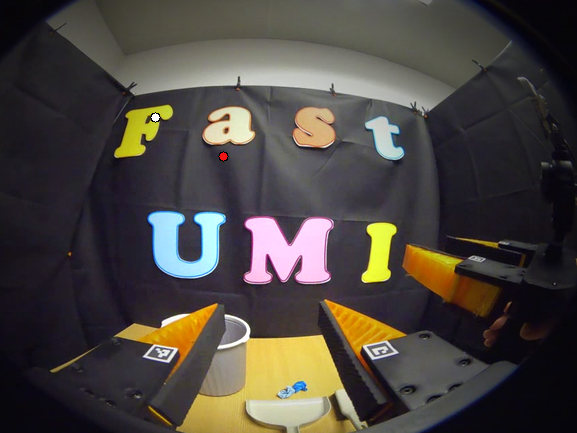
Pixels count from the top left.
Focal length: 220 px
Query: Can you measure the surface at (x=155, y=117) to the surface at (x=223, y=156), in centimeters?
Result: 46.3
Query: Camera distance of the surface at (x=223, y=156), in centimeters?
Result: 84.8
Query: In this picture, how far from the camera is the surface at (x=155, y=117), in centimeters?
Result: 81.9
